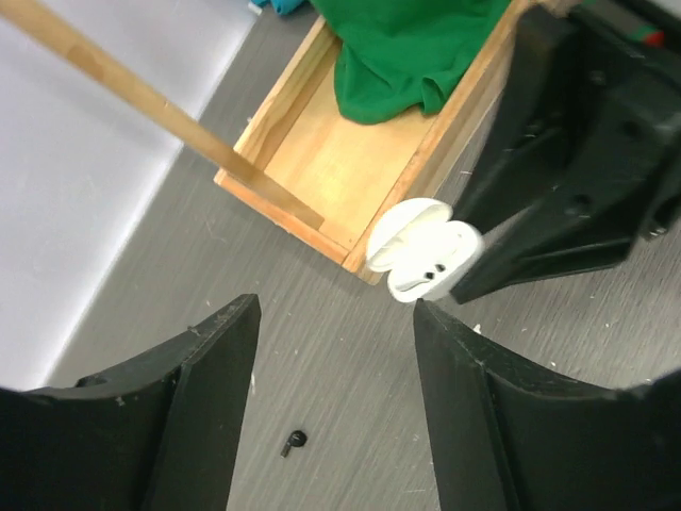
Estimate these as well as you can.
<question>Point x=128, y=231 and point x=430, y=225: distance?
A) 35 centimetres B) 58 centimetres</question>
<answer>B) 58 centimetres</answer>
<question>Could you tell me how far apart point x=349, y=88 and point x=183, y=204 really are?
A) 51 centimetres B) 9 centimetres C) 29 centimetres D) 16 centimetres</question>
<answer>C) 29 centimetres</answer>
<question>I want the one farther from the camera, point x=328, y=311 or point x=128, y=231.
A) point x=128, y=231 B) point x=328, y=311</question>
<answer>A) point x=128, y=231</answer>
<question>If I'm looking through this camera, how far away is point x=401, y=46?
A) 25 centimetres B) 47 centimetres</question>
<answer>B) 47 centimetres</answer>
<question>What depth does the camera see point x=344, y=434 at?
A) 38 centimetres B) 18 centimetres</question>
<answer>A) 38 centimetres</answer>
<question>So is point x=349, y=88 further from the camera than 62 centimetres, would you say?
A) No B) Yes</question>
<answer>A) No</answer>
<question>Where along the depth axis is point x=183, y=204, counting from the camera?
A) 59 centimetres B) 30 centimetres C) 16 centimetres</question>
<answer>A) 59 centimetres</answer>
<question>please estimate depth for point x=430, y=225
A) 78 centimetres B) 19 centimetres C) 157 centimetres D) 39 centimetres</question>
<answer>B) 19 centimetres</answer>
